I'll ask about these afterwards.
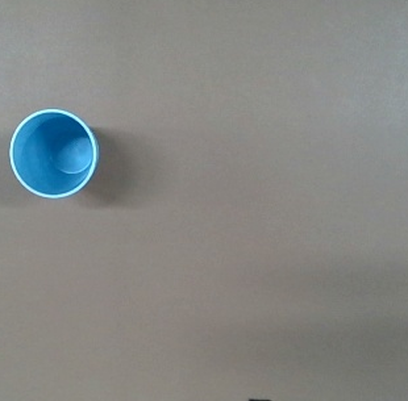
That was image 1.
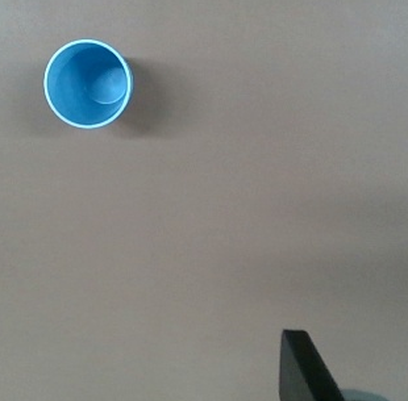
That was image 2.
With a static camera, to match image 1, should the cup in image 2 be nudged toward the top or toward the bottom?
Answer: toward the bottom
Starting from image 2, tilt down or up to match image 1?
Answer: up
